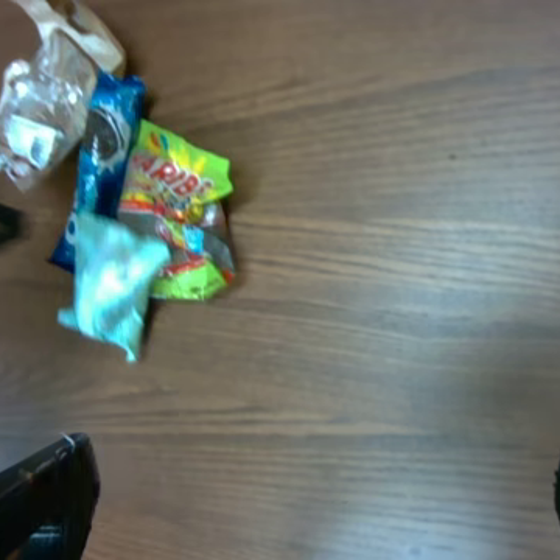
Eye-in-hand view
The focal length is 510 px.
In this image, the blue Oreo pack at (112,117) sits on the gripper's left.
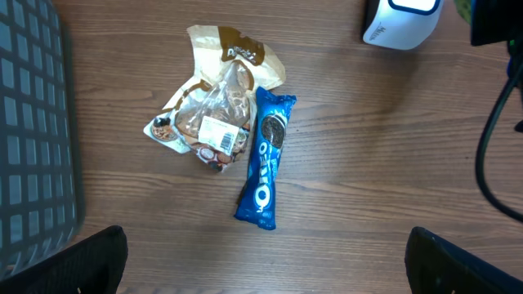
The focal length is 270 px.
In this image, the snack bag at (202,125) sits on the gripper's left.
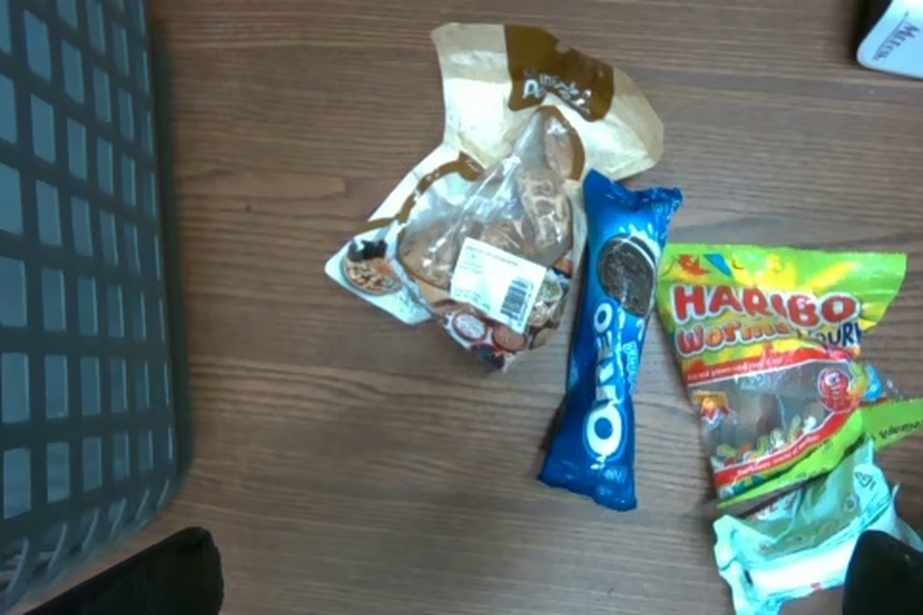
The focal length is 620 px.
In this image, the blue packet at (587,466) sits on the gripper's right.
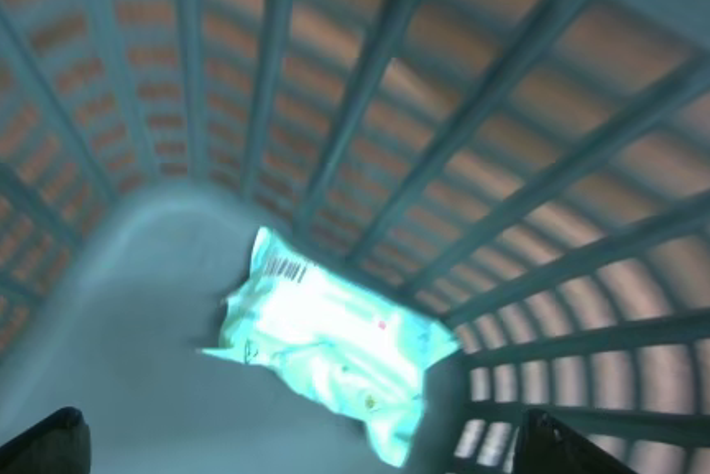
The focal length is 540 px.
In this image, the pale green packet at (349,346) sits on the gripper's right.
